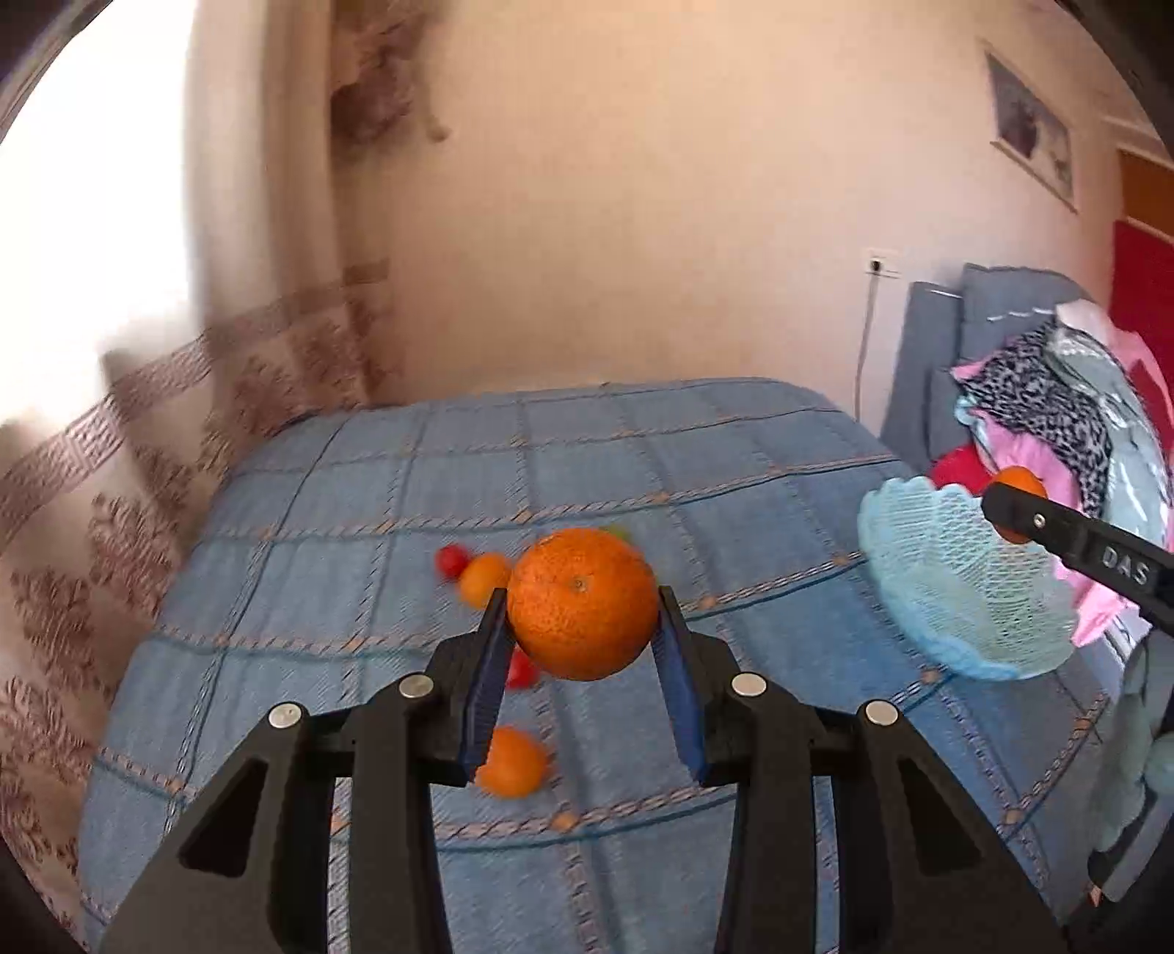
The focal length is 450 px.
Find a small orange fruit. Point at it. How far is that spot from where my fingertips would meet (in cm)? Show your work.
Where the fingertips would meet: at (580, 602), depth ≈ 13.1 cm
Small orange fruit: at (486, 571), depth ≈ 29.8 cm
Forward = object depth - fingertip depth = 29.8 - 13.1 = 16.7 cm
Right of the fingertips ≈ -6.4 cm
Down from the fingertips ≈ 2.4 cm
Distance = √(forward² + right² + down²) = √(16.7² + (-6.4)² + 2.4²) = 18.0 cm
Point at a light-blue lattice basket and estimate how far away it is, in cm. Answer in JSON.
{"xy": [943, 604], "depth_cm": 25.9}
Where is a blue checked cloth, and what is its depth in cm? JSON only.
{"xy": [307, 591], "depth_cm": 30.3}
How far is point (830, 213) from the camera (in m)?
1.048
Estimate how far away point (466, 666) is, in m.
0.082
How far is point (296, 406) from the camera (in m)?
0.606
